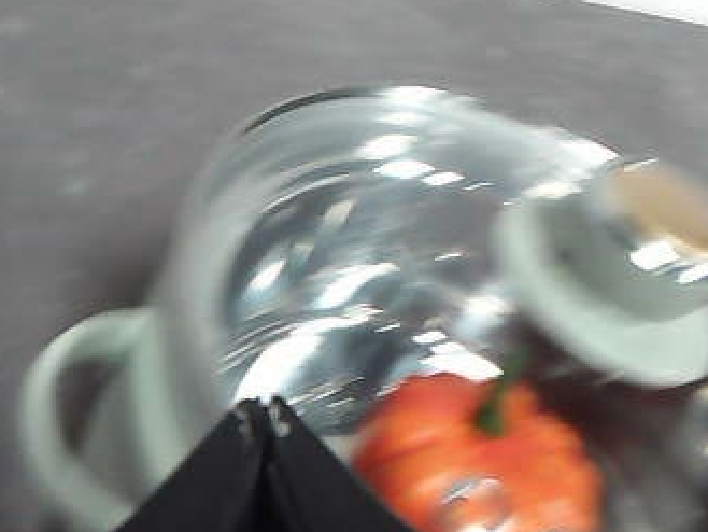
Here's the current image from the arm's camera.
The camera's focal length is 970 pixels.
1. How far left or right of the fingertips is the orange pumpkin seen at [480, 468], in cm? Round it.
right by 7
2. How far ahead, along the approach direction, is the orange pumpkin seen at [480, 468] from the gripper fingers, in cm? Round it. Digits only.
14
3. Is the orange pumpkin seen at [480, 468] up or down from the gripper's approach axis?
down
